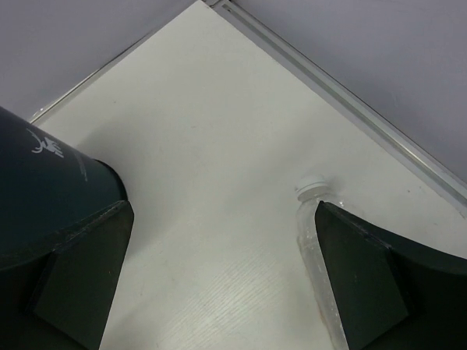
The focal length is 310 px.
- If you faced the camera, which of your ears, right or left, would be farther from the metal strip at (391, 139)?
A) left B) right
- B
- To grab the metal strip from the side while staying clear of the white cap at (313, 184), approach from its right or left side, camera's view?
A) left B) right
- B
